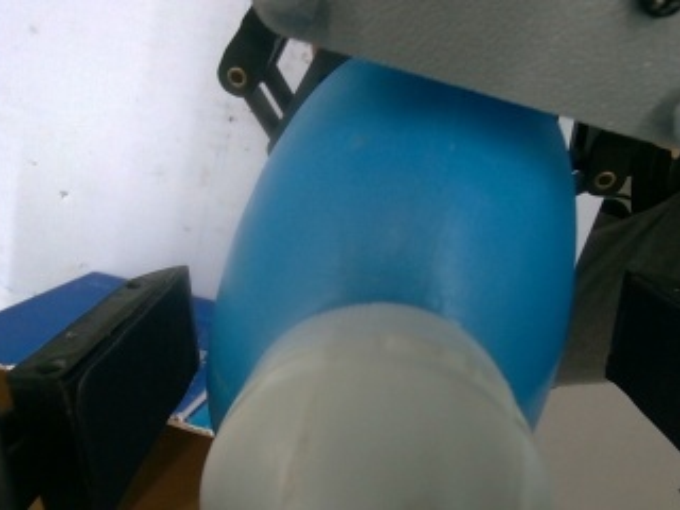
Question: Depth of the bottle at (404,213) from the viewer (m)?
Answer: 0.073 metres.

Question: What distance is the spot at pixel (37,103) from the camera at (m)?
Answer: 0.359 metres.

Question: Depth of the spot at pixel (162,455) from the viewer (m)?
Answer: 0.340 metres.

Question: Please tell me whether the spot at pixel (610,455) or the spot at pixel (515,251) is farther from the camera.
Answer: The spot at pixel (610,455).

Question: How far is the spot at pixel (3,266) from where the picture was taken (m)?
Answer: 0.394 metres.

